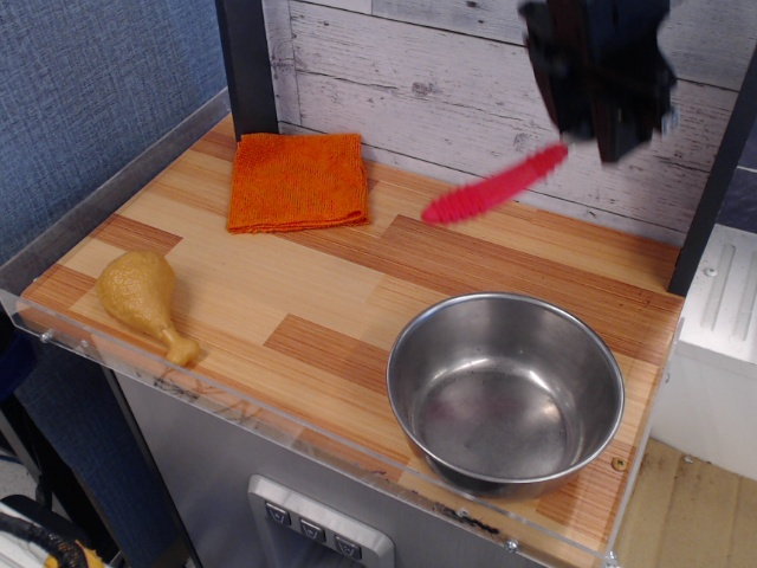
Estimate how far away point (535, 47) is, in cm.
38.0
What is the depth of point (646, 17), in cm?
32.7
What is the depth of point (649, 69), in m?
0.31
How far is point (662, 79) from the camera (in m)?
0.31
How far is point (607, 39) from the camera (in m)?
0.32
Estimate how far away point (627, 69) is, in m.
0.32
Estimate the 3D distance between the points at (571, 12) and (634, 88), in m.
0.05
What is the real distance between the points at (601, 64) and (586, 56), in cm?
0.8
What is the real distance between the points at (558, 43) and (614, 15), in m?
0.03
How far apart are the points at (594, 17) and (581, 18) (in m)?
0.006
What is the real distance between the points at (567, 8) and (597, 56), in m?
0.03
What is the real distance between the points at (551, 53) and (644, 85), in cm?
6.6
